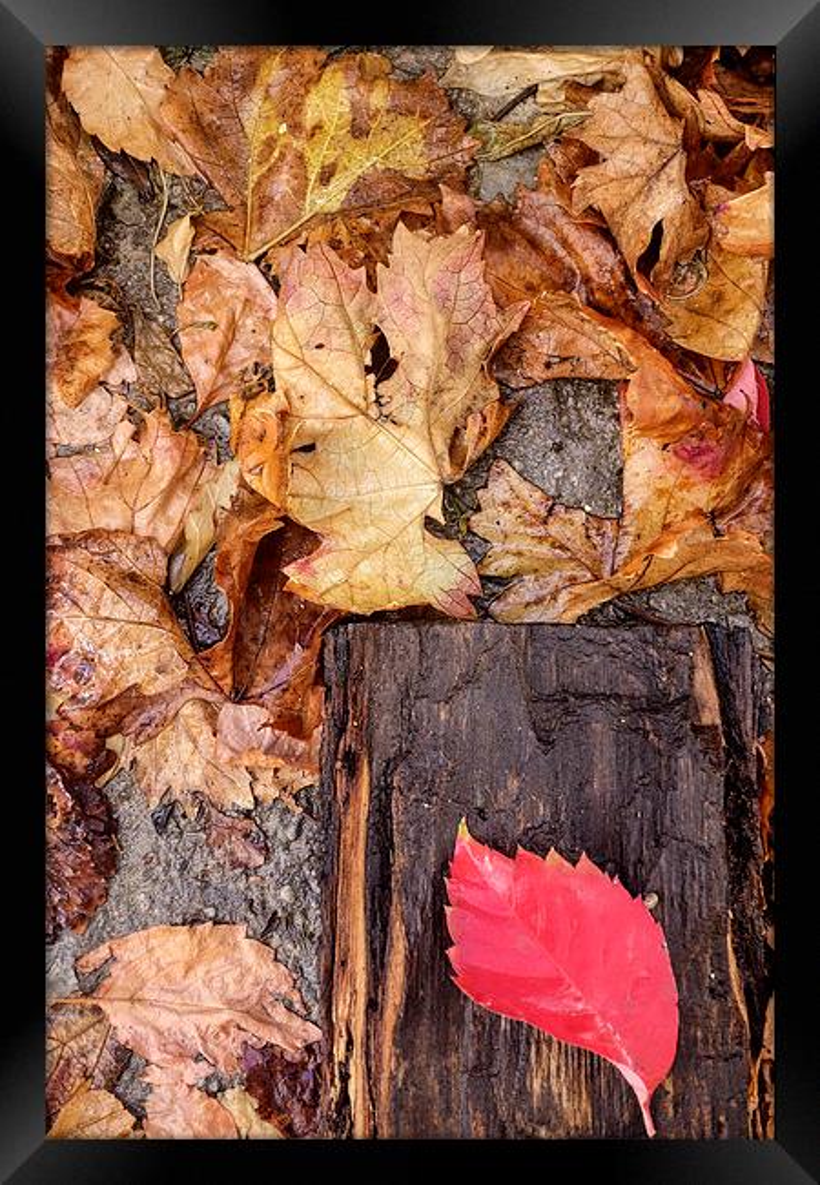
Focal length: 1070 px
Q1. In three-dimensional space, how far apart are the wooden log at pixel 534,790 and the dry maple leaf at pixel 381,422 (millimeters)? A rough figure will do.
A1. 107 mm.

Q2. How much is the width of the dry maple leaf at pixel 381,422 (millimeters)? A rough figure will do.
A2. 70 mm.

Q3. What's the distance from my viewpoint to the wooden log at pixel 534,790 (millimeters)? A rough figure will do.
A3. 275 mm.

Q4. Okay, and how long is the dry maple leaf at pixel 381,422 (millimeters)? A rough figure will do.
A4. 107 mm.

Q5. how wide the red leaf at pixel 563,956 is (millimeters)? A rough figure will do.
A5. 43 mm.

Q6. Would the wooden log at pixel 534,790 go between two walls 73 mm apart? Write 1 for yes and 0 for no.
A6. 0

